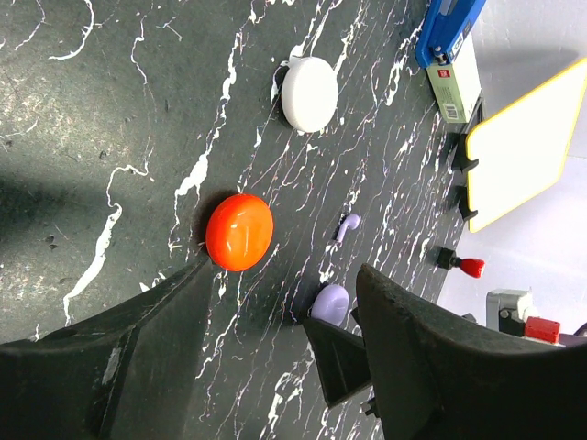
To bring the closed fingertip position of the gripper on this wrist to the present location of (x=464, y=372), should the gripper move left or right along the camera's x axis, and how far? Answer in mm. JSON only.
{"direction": "right", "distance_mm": 31}

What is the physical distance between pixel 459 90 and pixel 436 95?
1.32 inches

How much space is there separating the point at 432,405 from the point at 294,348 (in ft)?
0.95

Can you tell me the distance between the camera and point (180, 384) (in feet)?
0.35

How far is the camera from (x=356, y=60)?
30.1cm

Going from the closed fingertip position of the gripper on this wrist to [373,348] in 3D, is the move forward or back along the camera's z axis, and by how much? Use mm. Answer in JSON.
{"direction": "back", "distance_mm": 31}

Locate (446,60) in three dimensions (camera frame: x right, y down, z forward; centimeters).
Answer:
(17.0, -17.4, 38.0)

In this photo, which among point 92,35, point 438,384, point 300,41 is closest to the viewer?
point 438,384

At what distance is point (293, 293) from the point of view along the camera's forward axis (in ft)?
1.05

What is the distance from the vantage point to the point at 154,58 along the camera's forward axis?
0.557 feet

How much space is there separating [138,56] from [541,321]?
11.52 inches

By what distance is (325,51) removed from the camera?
26.6 centimetres

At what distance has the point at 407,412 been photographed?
0.280ft

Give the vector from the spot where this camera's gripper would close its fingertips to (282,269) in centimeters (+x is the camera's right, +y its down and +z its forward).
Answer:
(-0.2, 2.0, 14.6)

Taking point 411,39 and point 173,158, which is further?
point 411,39

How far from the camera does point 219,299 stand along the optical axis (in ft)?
0.81

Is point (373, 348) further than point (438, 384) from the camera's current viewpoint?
Yes

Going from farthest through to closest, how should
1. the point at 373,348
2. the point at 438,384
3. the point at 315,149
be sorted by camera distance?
1. the point at 315,149
2. the point at 373,348
3. the point at 438,384

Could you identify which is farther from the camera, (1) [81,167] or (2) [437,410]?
(1) [81,167]

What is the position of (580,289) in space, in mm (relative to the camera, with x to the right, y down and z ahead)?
(571, 130, 691)

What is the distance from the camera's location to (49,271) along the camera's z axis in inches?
6.20

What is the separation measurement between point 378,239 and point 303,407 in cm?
21.0

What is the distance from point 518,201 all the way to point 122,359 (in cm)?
82.4

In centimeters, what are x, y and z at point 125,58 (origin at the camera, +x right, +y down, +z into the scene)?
(-7.2, -7.4, 15.9)

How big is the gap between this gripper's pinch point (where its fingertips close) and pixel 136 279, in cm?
9.1

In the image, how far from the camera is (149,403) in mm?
85

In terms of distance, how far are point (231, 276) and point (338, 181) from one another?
0.14 metres
